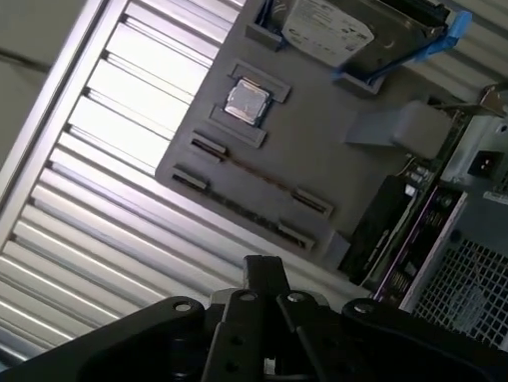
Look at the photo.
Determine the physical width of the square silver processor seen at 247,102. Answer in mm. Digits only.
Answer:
35
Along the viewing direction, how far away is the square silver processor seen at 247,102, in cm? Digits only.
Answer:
35.7
